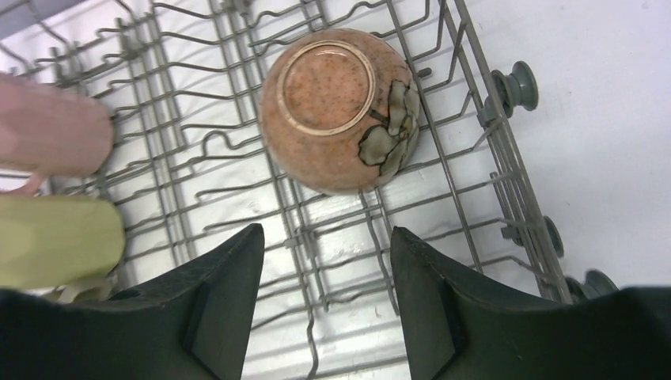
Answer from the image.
what's the side-to-side gap from the fingers to the brown bowl located at 339,96
I need it in mm.
7 to the right
How far to the left or right of where the gripper is pointing is the pink mug located at 57,134? I need it in mm.
230 to the left
How much approach distance remains between the fingertips and the brown bowl located at 339,96? I need it in mm. Just the number.
111
